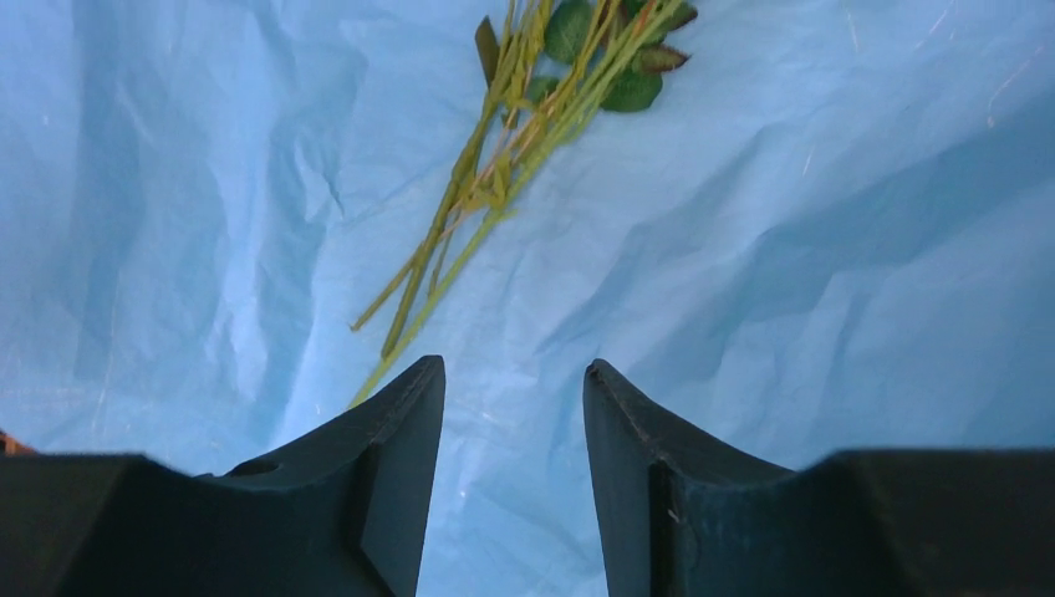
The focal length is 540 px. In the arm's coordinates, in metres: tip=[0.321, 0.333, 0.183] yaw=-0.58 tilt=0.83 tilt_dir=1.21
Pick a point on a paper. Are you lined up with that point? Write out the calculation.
Paper: pixel (778, 243)
Spot straight below the gripper: (580, 318)
Error right in the image ≈ 0.105 m
Error up in the image ≈ 0.042 m
Image right, in the arm's axes = (cos(yaw), sin(yaw)) = (cos(-0.58), sin(-0.58)) = (0.836, -0.548)
Image up, in the arm's axes = (-sin(yaw), cos(yaw)) = (0.548, 0.836)
Move = error right × image right + error up × image up = 0.105 × (0.836, -0.548) + 0.042 × (0.548, 0.836) = (0.111, -0.022) m
New position = tip + move = (0.321, 0.333) + (0.111, -0.022) = (0.432, 0.311) m
Distance to move = √(0.111² + (-0.022)²) = 0.113 m
Lined up (within 0.02 m)? 0.113 ≥ 0.02, so no
